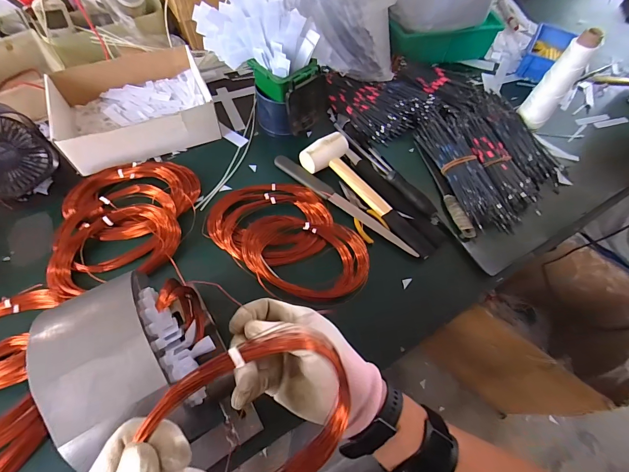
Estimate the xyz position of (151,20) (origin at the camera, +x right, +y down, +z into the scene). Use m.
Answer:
(-0.343, -0.453, 0.693)

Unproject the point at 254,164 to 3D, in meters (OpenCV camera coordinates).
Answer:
(-0.104, -0.124, 0.574)

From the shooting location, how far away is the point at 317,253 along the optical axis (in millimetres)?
497

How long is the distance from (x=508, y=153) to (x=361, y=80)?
0.992 ft

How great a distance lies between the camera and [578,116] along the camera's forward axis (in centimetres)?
67.1

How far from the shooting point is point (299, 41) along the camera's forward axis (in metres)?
0.51

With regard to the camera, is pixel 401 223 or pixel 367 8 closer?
pixel 401 223

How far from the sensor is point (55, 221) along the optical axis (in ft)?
1.69

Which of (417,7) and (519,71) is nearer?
(417,7)

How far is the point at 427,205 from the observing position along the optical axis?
0.52 m

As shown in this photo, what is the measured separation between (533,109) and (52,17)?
2.905 ft

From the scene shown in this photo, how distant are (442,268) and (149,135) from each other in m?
0.51

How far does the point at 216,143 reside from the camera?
596 mm

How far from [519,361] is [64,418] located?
94.9 centimetres

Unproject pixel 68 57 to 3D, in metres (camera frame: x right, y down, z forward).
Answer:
(-0.492, -0.357, 0.659)

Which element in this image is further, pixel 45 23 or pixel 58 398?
pixel 45 23

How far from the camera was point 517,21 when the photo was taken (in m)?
0.83

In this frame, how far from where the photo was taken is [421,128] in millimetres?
605

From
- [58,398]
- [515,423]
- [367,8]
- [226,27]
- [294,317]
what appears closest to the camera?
[58,398]

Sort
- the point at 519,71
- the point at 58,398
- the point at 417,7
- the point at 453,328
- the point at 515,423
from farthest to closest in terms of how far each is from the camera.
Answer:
1. the point at 515,423
2. the point at 453,328
3. the point at 519,71
4. the point at 417,7
5. the point at 58,398

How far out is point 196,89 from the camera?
0.63 m

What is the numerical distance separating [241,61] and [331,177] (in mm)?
231

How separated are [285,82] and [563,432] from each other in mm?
1352
